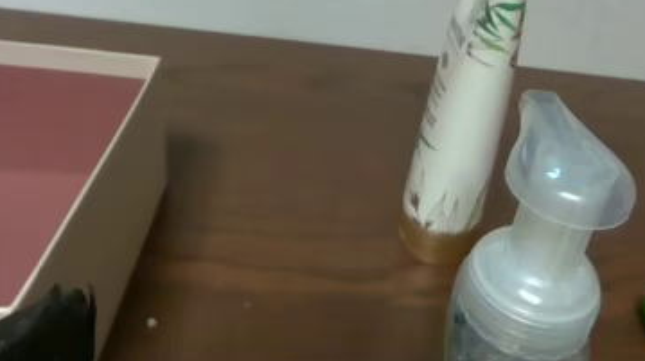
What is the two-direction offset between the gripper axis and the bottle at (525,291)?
41 millimetres to the right, 41 millimetres down

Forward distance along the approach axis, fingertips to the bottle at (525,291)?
60 millimetres

